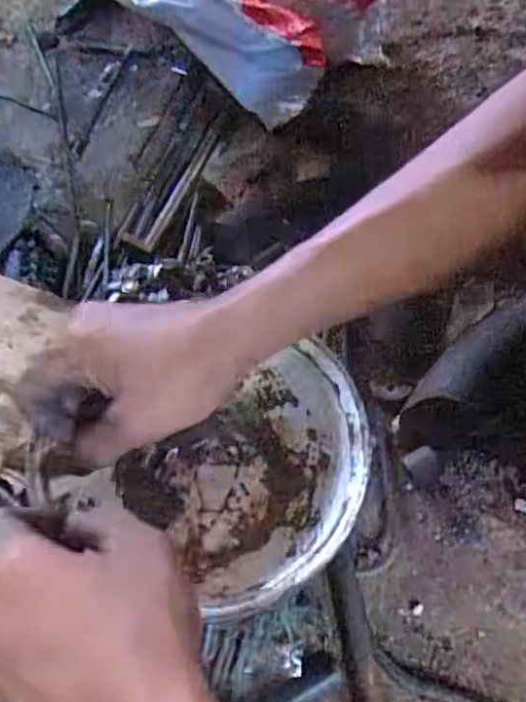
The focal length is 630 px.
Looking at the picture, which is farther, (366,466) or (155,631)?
(366,466)

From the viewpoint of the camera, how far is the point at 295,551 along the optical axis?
1.520 feet

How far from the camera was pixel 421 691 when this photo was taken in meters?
0.444

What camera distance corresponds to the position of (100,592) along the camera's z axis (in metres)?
0.254

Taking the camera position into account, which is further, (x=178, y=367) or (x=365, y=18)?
(x=365, y=18)

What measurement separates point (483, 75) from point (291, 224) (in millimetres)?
309

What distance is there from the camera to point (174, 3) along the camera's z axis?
593mm

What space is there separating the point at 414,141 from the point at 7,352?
0.469 m

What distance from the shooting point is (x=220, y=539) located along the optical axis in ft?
1.614

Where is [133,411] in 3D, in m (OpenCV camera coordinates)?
(-0.066, 0.031, 0.336)

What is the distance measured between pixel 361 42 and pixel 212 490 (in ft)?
1.758

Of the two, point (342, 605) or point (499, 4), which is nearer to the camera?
point (342, 605)

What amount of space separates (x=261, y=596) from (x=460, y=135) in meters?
0.282

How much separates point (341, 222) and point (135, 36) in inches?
25.80

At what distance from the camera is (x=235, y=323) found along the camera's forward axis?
33.0 centimetres

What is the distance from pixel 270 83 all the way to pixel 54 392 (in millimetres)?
500

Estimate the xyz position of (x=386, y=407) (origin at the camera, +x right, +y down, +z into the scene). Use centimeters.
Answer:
(10.6, 4.7, 53.4)

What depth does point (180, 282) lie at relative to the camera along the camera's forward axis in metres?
0.575

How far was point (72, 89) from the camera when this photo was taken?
81.0cm

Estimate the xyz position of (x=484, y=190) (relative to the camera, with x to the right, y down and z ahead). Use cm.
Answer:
(10.7, -7.7, 29.2)

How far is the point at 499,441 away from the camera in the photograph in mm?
513

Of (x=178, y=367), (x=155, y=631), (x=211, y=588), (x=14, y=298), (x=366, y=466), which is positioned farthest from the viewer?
(x=14, y=298)

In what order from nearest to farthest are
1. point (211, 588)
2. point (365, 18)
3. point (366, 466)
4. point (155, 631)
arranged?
point (155, 631) → point (366, 466) → point (211, 588) → point (365, 18)
